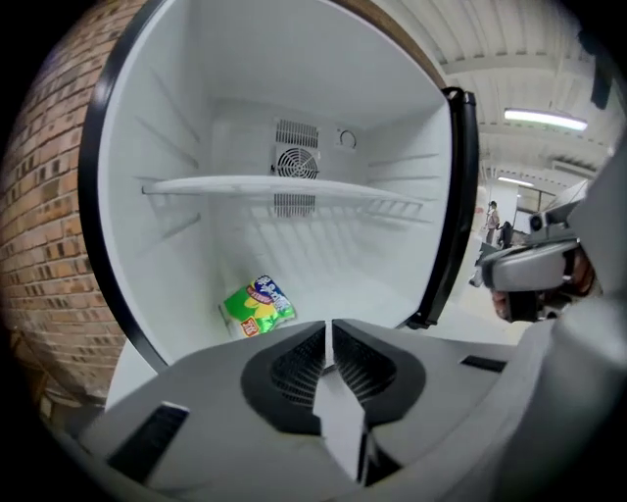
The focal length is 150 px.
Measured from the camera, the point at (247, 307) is 22.1 cm away.
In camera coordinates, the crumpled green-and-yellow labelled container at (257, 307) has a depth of 21.9 cm.
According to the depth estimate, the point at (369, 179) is 32.9 cm from the camera.
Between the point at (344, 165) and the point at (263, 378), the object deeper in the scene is the point at (344, 165).
